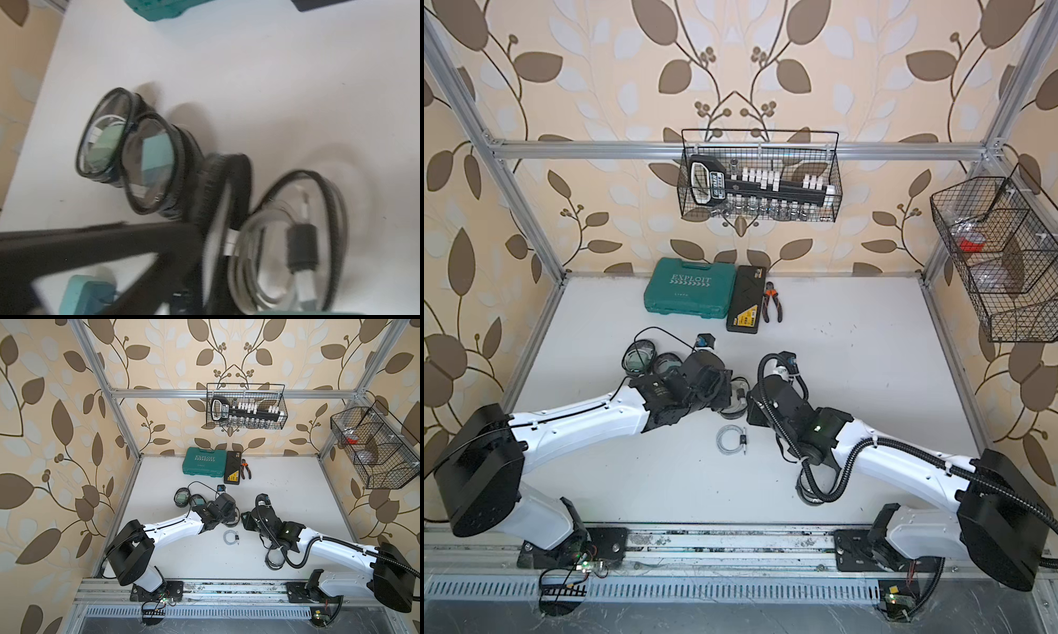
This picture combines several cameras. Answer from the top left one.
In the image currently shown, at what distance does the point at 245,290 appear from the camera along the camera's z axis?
7.25 inches

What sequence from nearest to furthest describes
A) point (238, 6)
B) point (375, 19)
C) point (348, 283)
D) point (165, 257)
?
point (165, 257)
point (348, 283)
point (375, 19)
point (238, 6)

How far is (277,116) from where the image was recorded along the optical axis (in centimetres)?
28.8

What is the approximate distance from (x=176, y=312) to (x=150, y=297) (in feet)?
0.132

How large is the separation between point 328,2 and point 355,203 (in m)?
0.183

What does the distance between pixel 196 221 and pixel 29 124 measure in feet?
2.059

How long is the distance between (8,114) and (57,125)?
16.4 centimetres

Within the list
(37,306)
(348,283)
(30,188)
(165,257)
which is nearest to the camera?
(37,306)

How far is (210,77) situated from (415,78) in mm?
219

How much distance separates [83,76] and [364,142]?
0.484 m

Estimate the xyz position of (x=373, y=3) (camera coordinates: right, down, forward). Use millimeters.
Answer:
(143, -128, 260)

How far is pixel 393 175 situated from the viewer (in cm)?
19.8

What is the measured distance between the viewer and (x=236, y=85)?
339mm

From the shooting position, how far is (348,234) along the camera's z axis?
0.206 metres

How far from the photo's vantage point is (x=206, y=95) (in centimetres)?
36.5

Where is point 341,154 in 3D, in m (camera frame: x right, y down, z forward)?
(0.104, -0.003, 0.231)

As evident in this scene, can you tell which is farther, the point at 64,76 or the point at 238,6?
the point at 64,76

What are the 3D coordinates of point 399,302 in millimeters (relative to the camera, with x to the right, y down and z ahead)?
(118, 86, 169)

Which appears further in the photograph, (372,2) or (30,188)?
(30,188)

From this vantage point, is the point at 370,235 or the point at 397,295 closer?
the point at 397,295

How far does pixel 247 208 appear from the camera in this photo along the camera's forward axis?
20.8 cm

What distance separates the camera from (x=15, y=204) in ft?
1.905

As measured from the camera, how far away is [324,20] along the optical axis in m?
0.290
